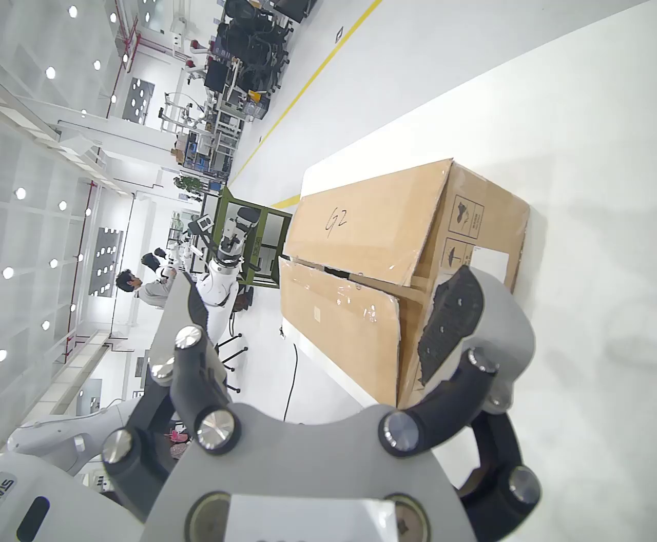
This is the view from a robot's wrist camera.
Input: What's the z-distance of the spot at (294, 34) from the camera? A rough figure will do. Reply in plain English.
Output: From where the picture was taken, the spot at (294, 34) is about 3906 mm away.
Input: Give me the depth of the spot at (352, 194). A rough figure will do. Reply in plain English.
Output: The depth of the spot at (352, 194) is 326 mm.
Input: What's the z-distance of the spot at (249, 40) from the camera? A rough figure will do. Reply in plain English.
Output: The spot at (249, 40) is at a depth of 3676 mm.
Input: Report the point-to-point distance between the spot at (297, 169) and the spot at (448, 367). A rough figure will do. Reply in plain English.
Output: A straight line from the spot at (297, 169) to the spot at (448, 367) would be 2910 mm long.
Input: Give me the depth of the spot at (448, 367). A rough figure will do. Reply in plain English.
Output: The spot at (448, 367) has a depth from the camera of 70 mm.
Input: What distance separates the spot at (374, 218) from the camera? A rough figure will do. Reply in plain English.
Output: From where the picture was taken, the spot at (374, 218) is about 278 mm away.
